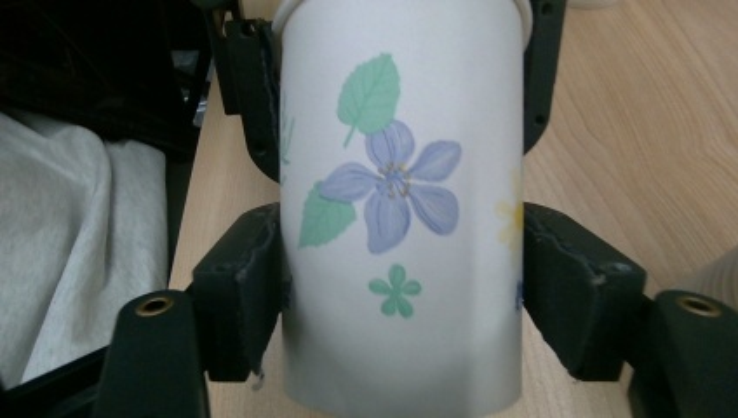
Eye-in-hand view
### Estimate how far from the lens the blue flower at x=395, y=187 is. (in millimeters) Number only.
65

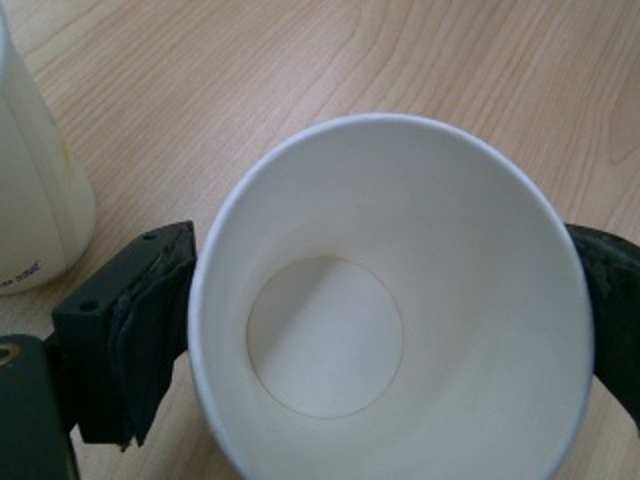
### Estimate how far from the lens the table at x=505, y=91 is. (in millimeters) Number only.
189

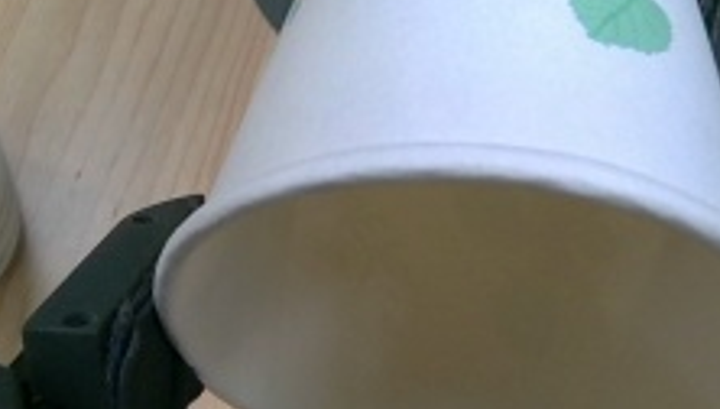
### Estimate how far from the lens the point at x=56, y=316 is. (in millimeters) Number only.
66

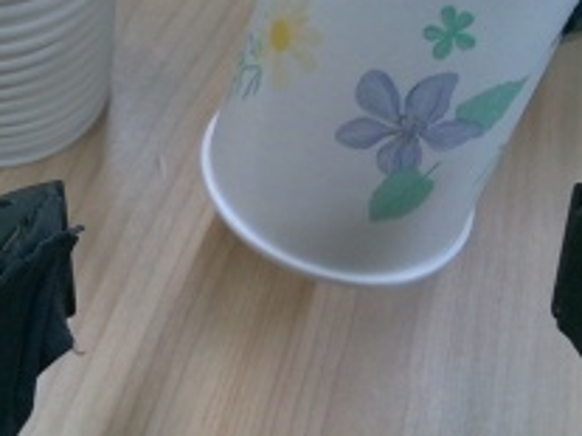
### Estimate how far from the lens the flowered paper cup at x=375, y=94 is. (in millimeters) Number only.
112

